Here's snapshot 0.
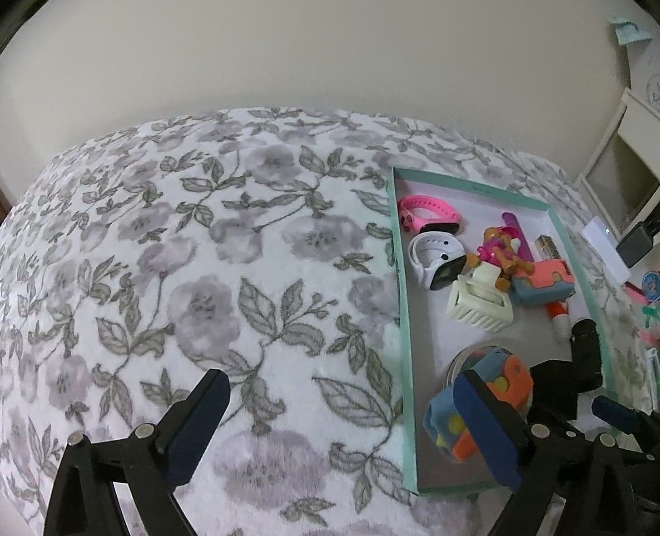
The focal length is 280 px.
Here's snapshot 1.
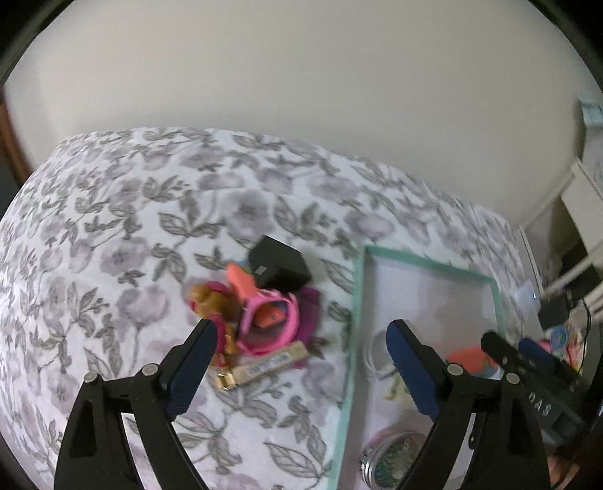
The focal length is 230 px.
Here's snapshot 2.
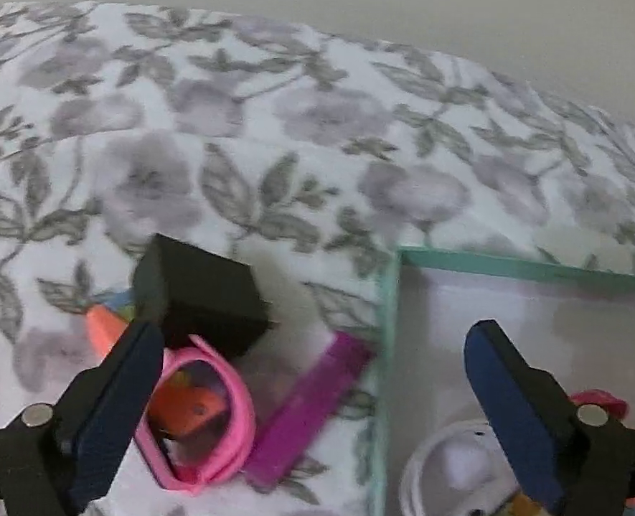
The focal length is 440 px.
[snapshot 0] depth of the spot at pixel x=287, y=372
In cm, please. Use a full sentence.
In camera coordinates, the spot at pixel x=287, y=372 has a depth of 18.7 cm.

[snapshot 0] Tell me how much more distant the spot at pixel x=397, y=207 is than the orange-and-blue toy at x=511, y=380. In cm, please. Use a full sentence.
The extra depth of the spot at pixel x=397, y=207 over the orange-and-blue toy at x=511, y=380 is 13.8 cm.

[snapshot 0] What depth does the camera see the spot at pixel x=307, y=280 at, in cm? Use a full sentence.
The range from the camera to the spot at pixel x=307, y=280 is 23.2 cm.

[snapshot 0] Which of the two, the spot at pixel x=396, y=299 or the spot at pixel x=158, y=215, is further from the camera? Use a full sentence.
Between the spot at pixel x=396, y=299 and the spot at pixel x=158, y=215, the one lying at greater depth is the spot at pixel x=158, y=215.

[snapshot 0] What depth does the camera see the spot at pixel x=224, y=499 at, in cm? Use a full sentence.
In camera coordinates, the spot at pixel x=224, y=499 has a depth of 12.9 cm.

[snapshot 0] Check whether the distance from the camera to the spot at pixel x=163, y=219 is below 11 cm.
no

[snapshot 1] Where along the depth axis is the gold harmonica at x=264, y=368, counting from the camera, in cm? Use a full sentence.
From the lens, the gold harmonica at x=264, y=368 is about 17.2 cm away.

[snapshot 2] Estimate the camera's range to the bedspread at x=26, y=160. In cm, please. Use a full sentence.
The distance from the camera to the bedspread at x=26, y=160 is 22.4 cm.

